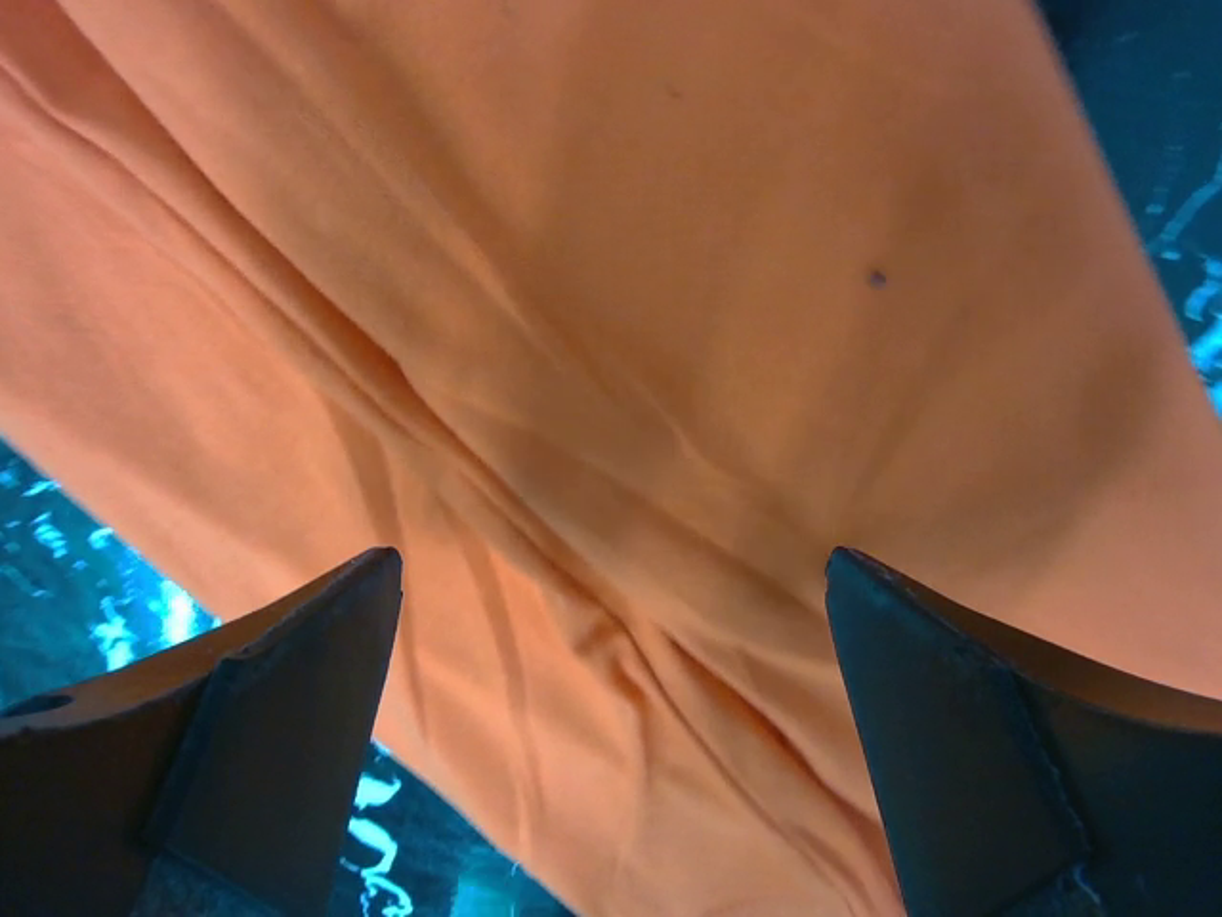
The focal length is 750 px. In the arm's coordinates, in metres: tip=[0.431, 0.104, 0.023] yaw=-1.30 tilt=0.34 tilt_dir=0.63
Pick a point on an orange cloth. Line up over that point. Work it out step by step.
Orange cloth: pixel (613, 306)
Going straight down, the gripper lands at: (616, 529)
Offset right in the picture ≈ -0.001 m
Offset up in the picture ≈ 0.049 m
Picture right, in the arm's axes = (cos(yaw), sin(yaw)) = (cos(-1.30), sin(-1.30)) = (0.267, -0.964)
Picture up, in the arm's axes = (-sin(yaw), cos(yaw)) = (0.964, 0.267)
Move = offset right · picture right + offset up · picture up = -0.001 · (0.267, -0.964) + 0.049 · (0.964, 0.267) = (0.047, 0.014) m
Goal = tip + move = (0.431, 0.104) + (0.047, 0.014) = (0.478, 0.118) m
Distance to move = √(0.047² + 0.014²) = 0.049 m
Lined up before moving (within 0.02 m)? 0.049 ≥ 0.02, so no
